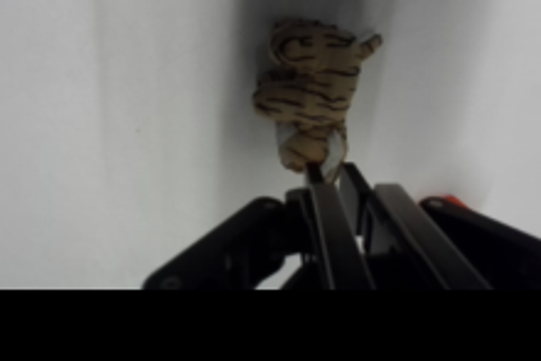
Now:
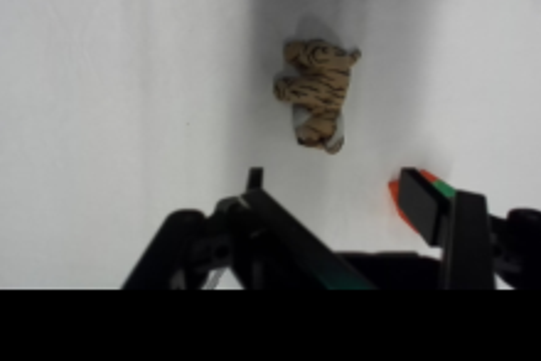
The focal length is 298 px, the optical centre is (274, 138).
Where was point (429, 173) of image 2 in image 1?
[457, 199]
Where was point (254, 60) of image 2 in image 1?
[228, 47]
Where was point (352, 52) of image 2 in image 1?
[368, 39]
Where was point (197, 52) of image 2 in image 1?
[145, 35]
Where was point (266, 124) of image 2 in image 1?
[246, 136]
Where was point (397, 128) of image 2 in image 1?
[422, 144]
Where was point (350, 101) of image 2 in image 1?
[361, 108]
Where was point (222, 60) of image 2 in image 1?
[182, 46]
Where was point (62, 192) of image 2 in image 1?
out of view
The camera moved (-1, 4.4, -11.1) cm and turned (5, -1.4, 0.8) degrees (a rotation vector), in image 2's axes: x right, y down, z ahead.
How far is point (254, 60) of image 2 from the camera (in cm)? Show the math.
Same point in image 1: (228, 47)
Lens distortion: small
With the camera's turn undone = (228, 47) rotated by (-5, 1.4, -0.8) degrees = (235, 76)
Shift in x = 235 - 254 = -19 px
Pixels from centre = 235 - 274 = -39 px
Depth = (focal length * move right - pixels from centre * move ahead) / shift = (298 * (-1) - (-39) * (-11.1)) / (-19) = (-298 - 432.9) / (-19) = -730.9 / (-19) = 38.5 cm
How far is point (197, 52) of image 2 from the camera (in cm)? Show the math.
Same point in image 1: (145, 35)
Lens distortion: small
With the camera's turn undone = (145, 35) rotated by (-5, 1.4, -0.8) degrees = (155, 66)
Shift in x = 155 - 197 = -42 px
Pixels from centre = 155 - 274 = -119 px
Depth = (focal length * move right - pixels from centre * move ahead) / shift = (298 * (-1) - (-119) * (-11.1)) / (-42) = (-298 - 1320.9) / (-42) = -1618.9 / (-42) = 38.5 cm
